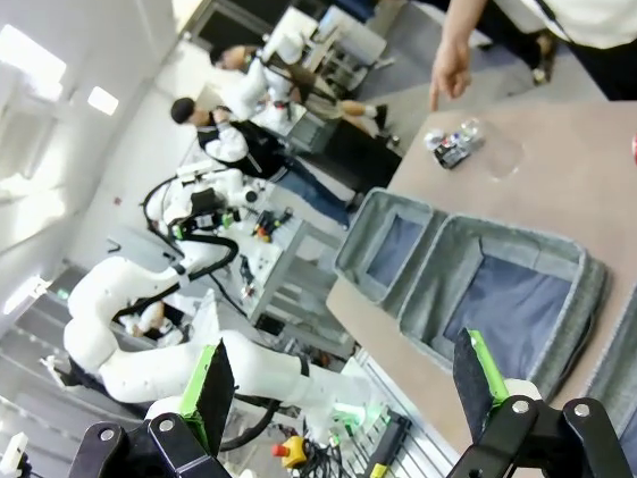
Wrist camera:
Who is nearer to the camera, the spot at pixel (x=390, y=439) or the spot at pixel (x=78, y=116)?
the spot at pixel (x=390, y=439)
In the actual world, the spot at pixel (x=14, y=22) is how far from the spot at pixel (x=39, y=134)?
1.32 meters
Estimate the extra distance from the camera to the spot at pixel (x=125, y=182) compared with the spot at pixel (x=14, y=22).
4.09 meters
What's the range from the camera to the spot at pixel (x=39, y=134)?
2.85 meters
